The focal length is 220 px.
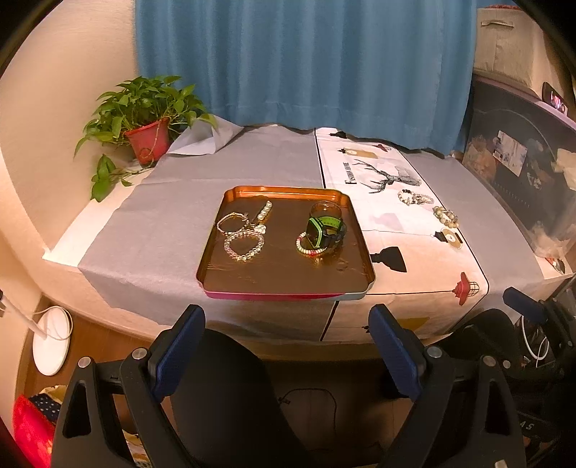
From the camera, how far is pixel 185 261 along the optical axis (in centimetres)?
33.1

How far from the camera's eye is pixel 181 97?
0.48 metres

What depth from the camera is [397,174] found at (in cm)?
56.8

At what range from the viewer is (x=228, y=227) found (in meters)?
0.39

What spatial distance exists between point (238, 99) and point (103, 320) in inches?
38.13

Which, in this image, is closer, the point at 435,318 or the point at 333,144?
the point at 435,318

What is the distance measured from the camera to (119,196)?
0.48 meters

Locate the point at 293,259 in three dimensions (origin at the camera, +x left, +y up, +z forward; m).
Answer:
(-0.010, -0.023, 0.339)

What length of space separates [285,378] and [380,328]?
0.69 metres

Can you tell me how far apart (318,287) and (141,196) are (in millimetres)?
483

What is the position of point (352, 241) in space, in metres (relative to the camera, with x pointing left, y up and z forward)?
(-0.112, 0.005, 0.367)

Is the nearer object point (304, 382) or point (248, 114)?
point (304, 382)

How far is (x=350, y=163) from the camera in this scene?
593 millimetres

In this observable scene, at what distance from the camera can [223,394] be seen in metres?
0.20

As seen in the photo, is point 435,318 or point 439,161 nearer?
point 435,318

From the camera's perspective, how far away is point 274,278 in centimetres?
31.4

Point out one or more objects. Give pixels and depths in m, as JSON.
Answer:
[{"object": "potted plant", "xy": [144, 122], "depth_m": 0.500}, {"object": "pearl clip", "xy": [265, 211], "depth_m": 0.410}, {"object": "blue curtain", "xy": [306, 65], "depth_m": 0.554}, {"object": "green watch", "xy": [321, 230], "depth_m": 0.328}, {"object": "copper tray", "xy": [252, 281], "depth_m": 0.310}]

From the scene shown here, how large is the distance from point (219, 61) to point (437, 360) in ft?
2.87
